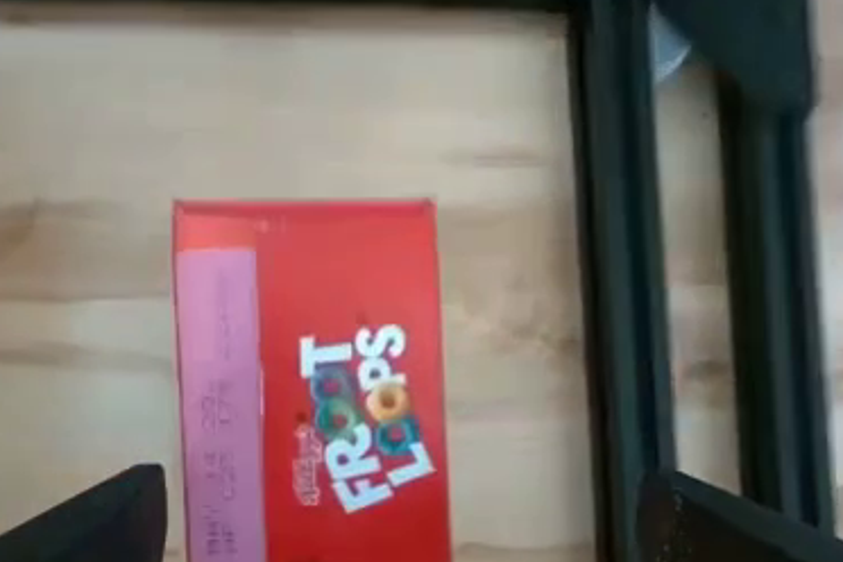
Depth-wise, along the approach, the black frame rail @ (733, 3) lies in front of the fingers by 17.5 cm.
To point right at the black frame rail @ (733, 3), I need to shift 12.1 cm right and 8.7 cm up.
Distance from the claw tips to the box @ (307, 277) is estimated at 3.9 cm.
